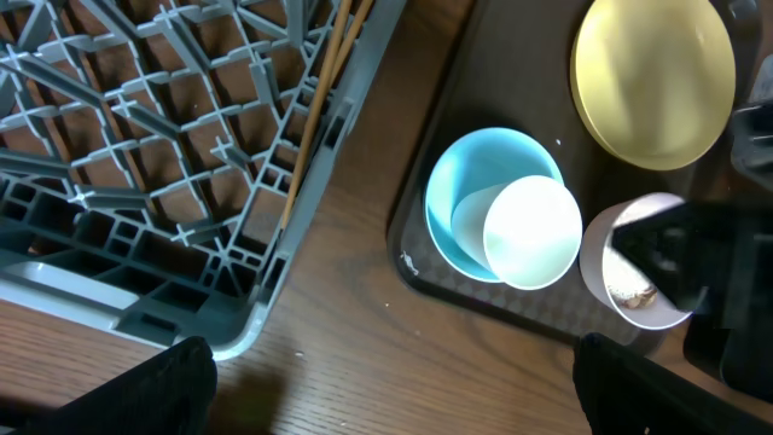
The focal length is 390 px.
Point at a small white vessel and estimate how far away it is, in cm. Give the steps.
Position in the image: (530, 230)
Edge pixels: (487, 267), (559, 182)
Span in pixels = sqrt((559 - 487)^2 + (267 - 182)^2) = 111 px
Physical span: about 7.5 cm
Distance from the camera = focal length * physical span / span in pixels = 390 * 7.5 / 111 = 26.4 cm
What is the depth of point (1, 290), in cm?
19.1
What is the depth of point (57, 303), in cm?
19.5
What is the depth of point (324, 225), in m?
0.322
